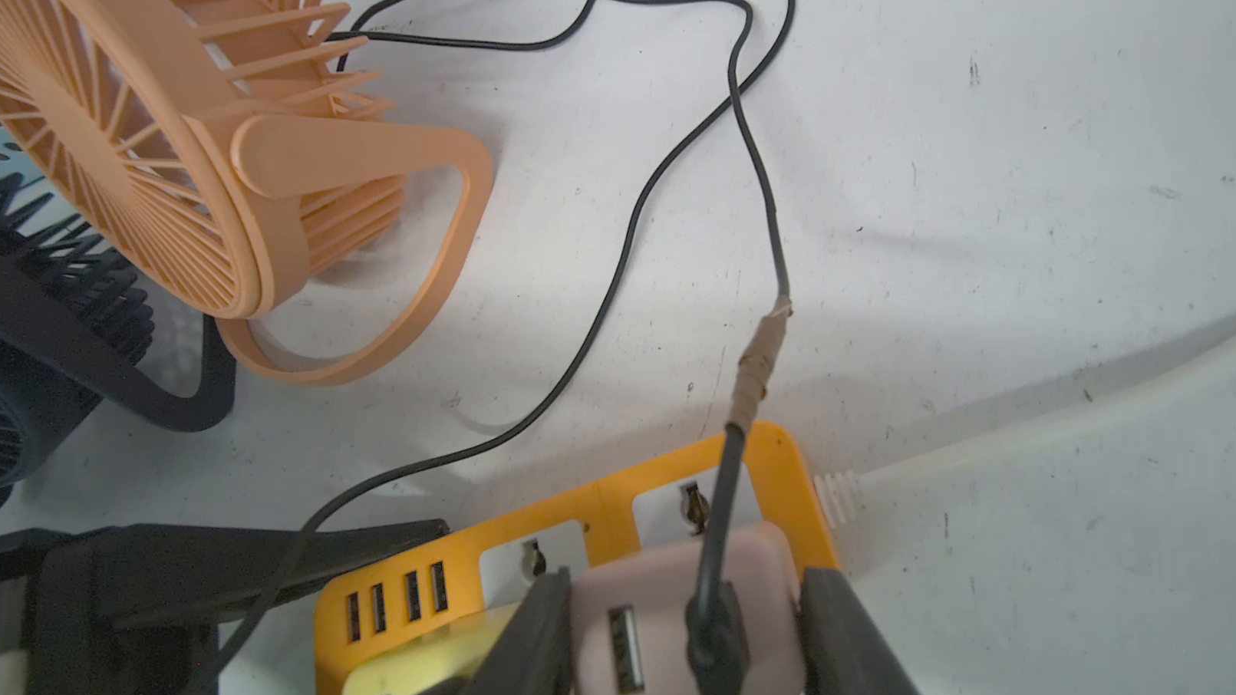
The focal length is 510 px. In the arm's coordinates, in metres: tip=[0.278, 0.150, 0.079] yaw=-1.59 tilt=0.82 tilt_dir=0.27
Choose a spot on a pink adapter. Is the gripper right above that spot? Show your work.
Pink adapter: pixel (757, 571)
Where the gripper would land: (673, 590)
Gap right in the picture: about 0.017 m
Gap up in the picture: about 0.005 m
Picture right, in the arm's axes = (cos(yaw), sin(yaw)) = (cos(-1.59), sin(-1.59)) = (-0.019, -1.000)
Picture up, in the arm's axes = (-sin(yaw), cos(yaw)) = (1.000, -0.019)
Move = gap right * picture right + gap up * picture up = 0.017 * (-0.019, -1.000) + 0.005 * (1.000, -0.019) = (0.005, -0.017) m
Goal = tip + move = (0.278, 0.150) + (0.005, -0.017) = (0.283, 0.133) m
Length of the move = sqrt(0.005^2 + (-0.017)^2) = 0.018 m
Lined up (within 0.02 m)? 0.018 < 0.02, so yes
